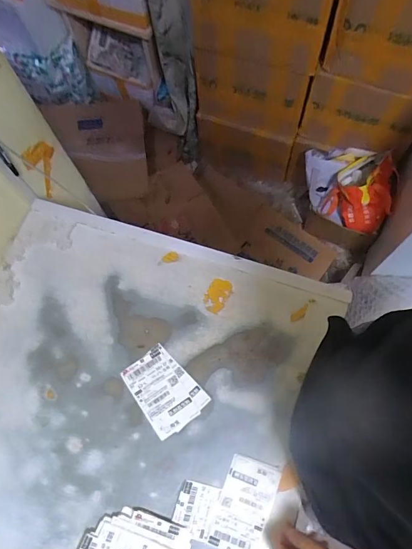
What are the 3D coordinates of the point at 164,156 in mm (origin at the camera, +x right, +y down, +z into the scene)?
(-152, -446, 1502)

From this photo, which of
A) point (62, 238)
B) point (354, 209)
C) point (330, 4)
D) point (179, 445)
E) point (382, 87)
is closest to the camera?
point (179, 445)

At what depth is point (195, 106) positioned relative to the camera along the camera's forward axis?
1382 millimetres

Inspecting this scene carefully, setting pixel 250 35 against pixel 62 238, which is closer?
pixel 62 238

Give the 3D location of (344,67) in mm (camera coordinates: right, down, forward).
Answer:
(393, -572, 1072)

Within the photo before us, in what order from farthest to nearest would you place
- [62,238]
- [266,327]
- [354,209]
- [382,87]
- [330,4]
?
[354,209]
[382,87]
[330,4]
[62,238]
[266,327]

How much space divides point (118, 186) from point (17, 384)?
979 millimetres

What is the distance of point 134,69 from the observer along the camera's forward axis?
4.962ft

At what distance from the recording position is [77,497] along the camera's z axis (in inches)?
20.64

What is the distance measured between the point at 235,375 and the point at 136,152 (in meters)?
1.219

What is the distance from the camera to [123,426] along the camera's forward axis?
562 mm

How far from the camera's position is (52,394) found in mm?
591

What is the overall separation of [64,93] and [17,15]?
266 mm

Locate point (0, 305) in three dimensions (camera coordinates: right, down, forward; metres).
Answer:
(-0.353, 0.058, 0.659)

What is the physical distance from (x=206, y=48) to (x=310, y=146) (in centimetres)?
46.1

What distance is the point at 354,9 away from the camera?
0.938m

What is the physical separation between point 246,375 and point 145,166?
1.087 metres

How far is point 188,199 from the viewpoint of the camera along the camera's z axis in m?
1.509

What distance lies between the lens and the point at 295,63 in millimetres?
1084

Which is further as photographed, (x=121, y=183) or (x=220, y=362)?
(x=121, y=183)

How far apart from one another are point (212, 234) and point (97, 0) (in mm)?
830

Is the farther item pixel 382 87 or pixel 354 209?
pixel 354 209

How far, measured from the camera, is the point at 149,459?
541mm
